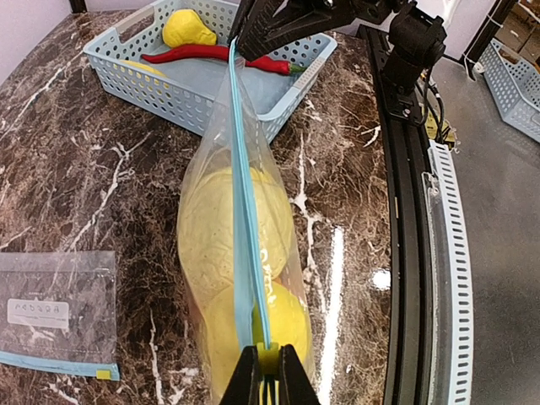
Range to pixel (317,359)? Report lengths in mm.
around 247 mm

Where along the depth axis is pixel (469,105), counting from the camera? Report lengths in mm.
around 468 mm

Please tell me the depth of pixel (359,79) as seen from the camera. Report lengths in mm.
around 444 mm

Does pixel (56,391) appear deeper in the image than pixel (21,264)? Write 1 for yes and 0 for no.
0

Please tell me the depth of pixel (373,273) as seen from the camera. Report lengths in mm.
around 292 mm

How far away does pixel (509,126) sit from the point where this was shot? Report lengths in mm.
around 467 mm

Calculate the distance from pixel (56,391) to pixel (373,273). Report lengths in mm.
around 360 mm

